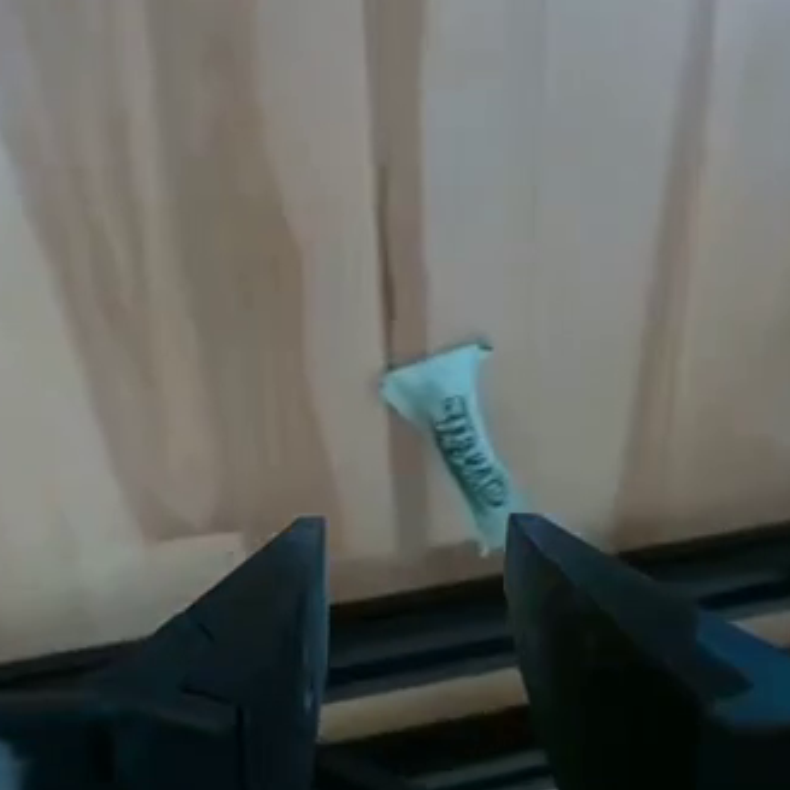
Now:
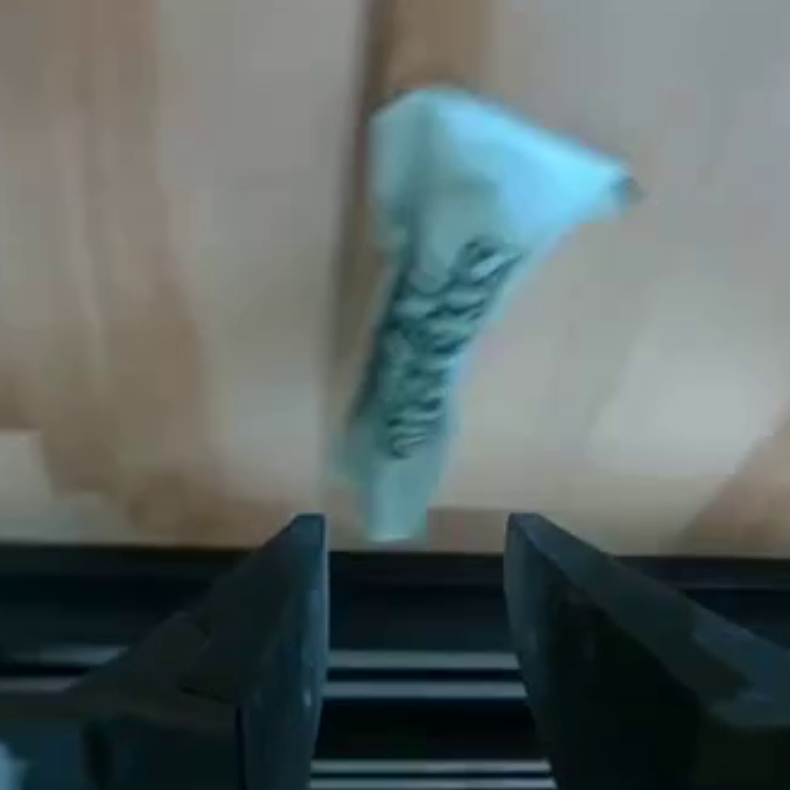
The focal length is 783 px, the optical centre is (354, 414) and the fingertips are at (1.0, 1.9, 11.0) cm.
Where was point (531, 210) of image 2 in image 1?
[450, 381]
